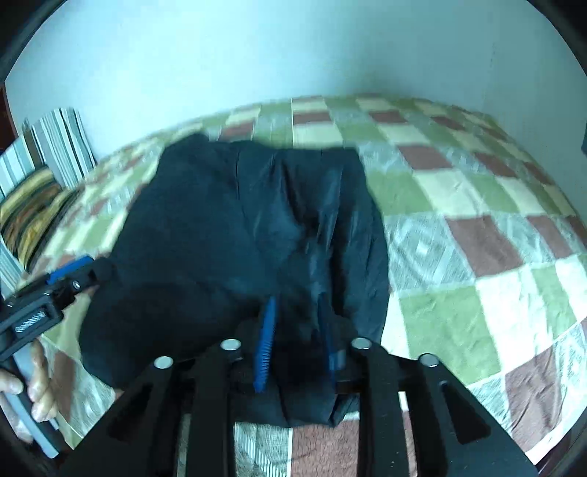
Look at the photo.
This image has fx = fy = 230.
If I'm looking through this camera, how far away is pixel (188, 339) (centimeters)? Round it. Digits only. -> 11
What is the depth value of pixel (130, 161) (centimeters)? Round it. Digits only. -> 59
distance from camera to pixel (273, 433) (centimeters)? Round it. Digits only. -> 13
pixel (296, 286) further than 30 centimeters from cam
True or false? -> False
